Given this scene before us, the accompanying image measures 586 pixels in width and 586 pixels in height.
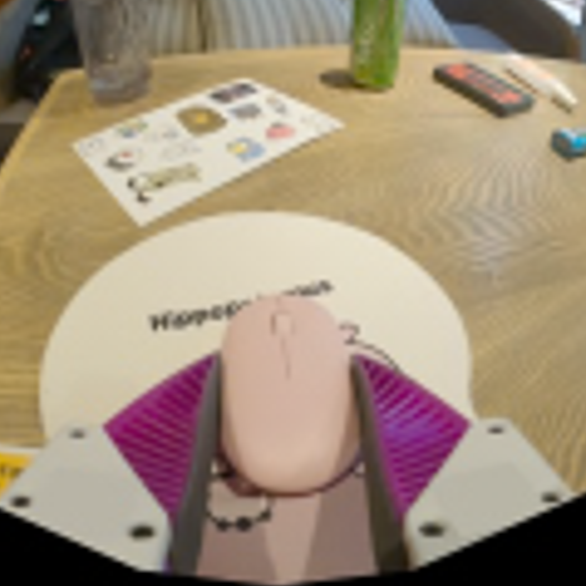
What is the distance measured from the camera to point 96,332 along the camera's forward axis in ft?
0.73

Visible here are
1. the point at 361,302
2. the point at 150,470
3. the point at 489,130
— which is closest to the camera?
the point at 150,470

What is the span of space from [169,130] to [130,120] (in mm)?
54

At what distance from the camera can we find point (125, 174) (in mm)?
323

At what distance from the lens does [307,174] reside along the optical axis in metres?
0.33

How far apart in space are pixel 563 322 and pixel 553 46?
4.175 feet

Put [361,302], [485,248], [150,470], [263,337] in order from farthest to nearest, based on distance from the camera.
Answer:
[485,248], [361,302], [263,337], [150,470]

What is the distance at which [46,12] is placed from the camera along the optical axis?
3.127 ft

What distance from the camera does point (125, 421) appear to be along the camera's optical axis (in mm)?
111

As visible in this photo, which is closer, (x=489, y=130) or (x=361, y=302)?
(x=361, y=302)

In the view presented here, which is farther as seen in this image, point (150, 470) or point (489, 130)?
point (489, 130)

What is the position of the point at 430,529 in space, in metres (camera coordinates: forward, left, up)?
(0.075, -0.028, -0.050)

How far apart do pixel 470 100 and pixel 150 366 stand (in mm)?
436

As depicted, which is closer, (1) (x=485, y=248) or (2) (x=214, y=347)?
(2) (x=214, y=347)

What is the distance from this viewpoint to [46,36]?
890 millimetres

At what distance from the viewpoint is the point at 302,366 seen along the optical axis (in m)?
0.16

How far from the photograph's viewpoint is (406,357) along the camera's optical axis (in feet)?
0.72

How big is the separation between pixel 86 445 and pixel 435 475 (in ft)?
0.28

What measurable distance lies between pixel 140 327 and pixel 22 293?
0.09m

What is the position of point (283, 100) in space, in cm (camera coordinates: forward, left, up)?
(40.8, 0.9, 19.4)

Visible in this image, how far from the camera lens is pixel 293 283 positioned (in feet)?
0.83

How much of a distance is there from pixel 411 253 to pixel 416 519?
218mm

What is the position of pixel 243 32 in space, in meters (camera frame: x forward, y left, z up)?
(0.974, 0.128, 0.675)
